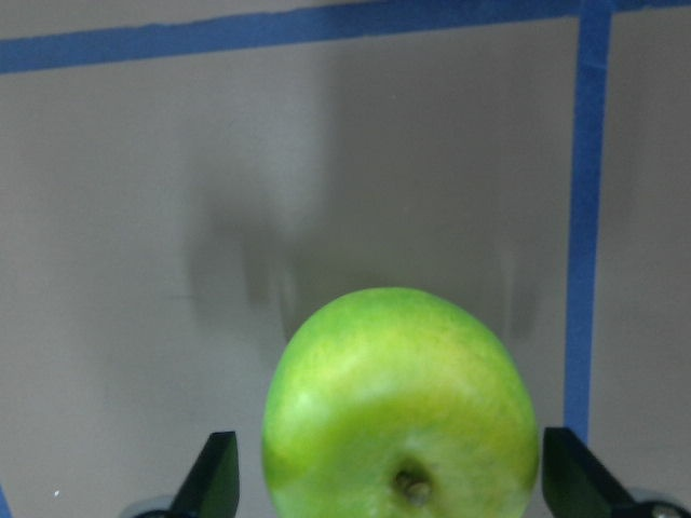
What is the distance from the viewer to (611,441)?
199 mm

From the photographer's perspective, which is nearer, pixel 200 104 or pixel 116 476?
pixel 200 104

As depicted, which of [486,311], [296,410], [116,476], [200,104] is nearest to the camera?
[296,410]

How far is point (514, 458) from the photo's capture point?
136 mm

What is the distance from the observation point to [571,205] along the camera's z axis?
17.0 cm

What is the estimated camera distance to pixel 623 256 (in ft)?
0.576

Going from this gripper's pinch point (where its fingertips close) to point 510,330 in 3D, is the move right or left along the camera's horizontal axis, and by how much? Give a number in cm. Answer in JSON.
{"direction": "right", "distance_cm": 4.7}

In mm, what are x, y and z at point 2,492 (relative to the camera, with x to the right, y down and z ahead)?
(-145, 98, 207)

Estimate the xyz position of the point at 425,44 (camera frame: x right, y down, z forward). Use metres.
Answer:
(0.023, -0.066, 0.155)

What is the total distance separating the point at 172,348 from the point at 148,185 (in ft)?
0.201

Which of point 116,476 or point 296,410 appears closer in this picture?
point 296,410

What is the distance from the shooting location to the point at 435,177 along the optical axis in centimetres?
16.7

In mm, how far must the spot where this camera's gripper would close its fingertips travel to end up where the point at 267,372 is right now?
55

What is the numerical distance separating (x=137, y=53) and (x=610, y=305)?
182mm

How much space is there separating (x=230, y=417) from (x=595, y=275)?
147 millimetres

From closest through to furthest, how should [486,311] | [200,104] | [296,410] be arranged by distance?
[296,410] < [200,104] < [486,311]

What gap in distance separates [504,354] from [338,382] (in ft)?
0.172

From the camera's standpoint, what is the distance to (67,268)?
0.177 m

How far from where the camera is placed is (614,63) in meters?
0.157

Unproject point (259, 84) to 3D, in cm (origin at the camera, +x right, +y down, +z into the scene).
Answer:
(-2.9, -5.5, 15.8)

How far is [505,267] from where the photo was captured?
0.581ft

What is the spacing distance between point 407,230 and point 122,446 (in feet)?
0.468

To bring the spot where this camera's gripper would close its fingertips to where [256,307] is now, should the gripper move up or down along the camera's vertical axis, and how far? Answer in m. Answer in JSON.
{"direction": "up", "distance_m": 0.041}

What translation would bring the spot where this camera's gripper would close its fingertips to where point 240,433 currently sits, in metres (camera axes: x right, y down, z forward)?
(-0.056, 0.011, 0.038)

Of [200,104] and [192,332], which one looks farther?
[192,332]

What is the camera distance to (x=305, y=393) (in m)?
0.135
